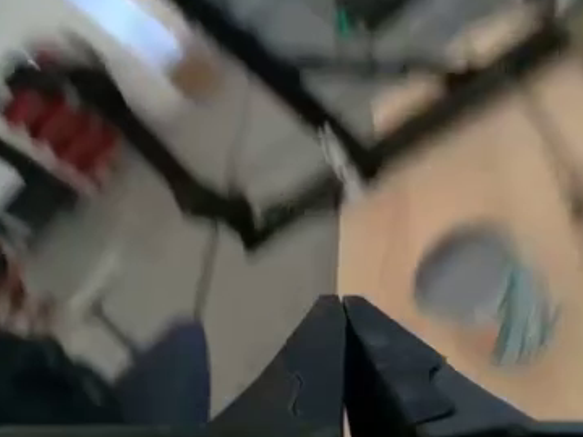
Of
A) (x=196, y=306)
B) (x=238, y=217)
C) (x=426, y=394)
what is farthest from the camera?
(x=196, y=306)

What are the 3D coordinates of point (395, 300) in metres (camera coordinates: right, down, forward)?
(0.079, 0.062, 0.397)

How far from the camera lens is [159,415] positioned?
1421mm

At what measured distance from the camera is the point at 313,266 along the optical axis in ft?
7.57

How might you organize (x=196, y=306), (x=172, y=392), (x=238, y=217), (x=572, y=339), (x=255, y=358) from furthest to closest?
(x=196, y=306)
(x=255, y=358)
(x=172, y=392)
(x=238, y=217)
(x=572, y=339)

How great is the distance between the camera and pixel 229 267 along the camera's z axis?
2.83 meters

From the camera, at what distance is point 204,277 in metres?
2.98

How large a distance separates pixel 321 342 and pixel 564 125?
0.59 m

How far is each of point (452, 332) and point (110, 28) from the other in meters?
4.65

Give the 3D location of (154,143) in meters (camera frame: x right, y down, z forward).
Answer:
(-0.218, -0.120, 0.841)

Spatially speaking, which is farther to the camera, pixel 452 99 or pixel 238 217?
pixel 238 217

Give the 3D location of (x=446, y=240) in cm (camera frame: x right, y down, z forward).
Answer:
(9.4, 1.3, 31.8)

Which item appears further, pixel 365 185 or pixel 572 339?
pixel 365 185

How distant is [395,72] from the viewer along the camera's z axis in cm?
73.8

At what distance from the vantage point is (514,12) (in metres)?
0.76

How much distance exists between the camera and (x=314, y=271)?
229.2cm

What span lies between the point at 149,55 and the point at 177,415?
381.4 centimetres

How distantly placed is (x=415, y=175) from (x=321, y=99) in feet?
1.00

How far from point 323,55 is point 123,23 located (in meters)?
4.22

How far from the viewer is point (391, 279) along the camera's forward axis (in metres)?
0.41

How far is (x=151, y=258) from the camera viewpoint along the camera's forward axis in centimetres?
364.3

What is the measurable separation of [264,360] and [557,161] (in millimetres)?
1797
